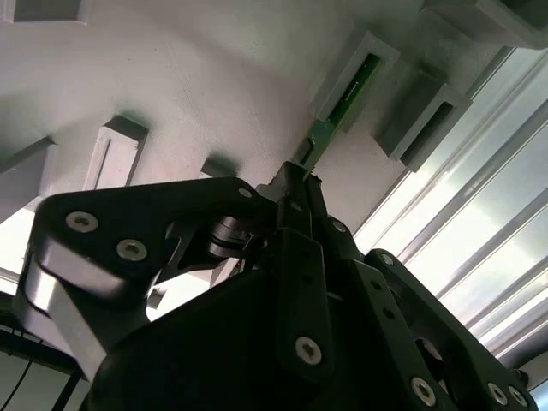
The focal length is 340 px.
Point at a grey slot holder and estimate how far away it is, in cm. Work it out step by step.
Position in the image: (432, 106)
Edges: (397, 159), (447, 85)
Size in pixels = √((447 - 397)² + (159 - 85)²) = 89 px
Real size ≈ 3.4 cm
Depth = focal length × real size / size in pixels = 340 × 3.4 / 89 = 13.0 cm
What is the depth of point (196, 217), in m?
0.097
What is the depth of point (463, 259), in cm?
21.0
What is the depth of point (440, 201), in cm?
18.9
